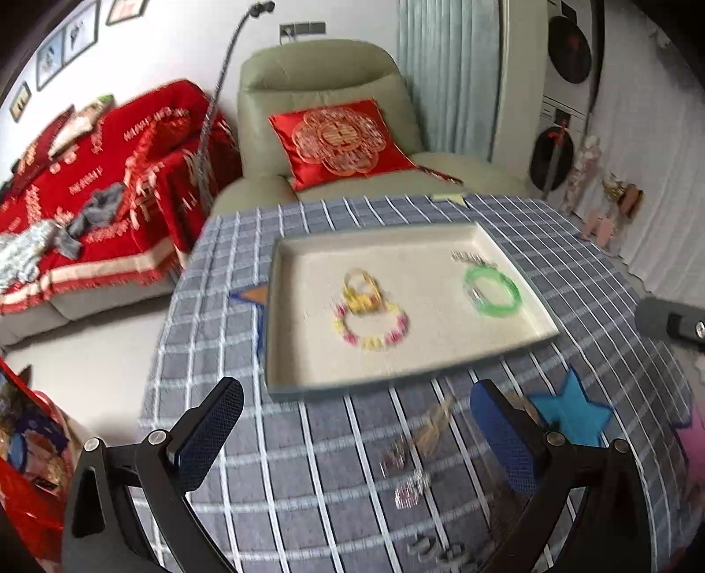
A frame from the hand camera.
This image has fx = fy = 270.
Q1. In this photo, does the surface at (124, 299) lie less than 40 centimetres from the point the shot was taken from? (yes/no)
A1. No.

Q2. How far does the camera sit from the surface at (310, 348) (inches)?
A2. 10.1 inches.

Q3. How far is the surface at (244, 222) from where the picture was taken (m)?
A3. 0.437 metres.

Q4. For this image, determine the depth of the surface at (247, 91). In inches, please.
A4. 31.1 inches.

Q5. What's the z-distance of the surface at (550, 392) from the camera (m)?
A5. 0.212 metres.

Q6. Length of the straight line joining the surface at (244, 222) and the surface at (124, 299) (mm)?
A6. 871 millimetres.

